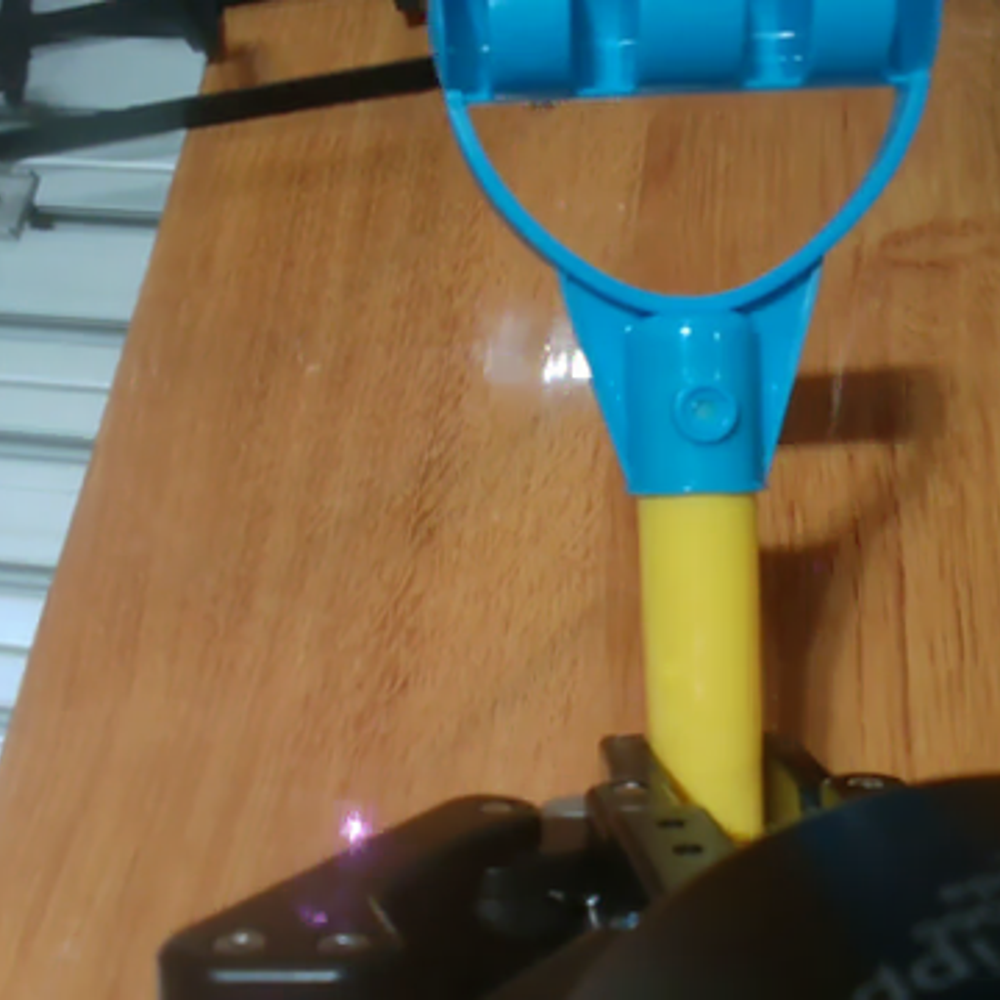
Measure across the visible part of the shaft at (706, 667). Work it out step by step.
Physical size ≈ 1.6 cm
Endpoints: (646, 670), (763, 666)
Size in pixels = √((763 - 646)² + (670 - 666)²) = 117 px
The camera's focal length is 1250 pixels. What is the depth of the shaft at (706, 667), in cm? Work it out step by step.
Depth = focal length × physical size / size in pixels = 1250 × 1.6 / 117 = 17.1 cm
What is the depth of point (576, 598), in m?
0.36
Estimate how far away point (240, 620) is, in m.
0.37
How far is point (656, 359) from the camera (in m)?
0.17
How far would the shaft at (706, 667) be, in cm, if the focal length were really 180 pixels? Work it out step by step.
Depth = focal length × physical size / size in pixels = 180 × 1.6 / 117 = 2.5 cm
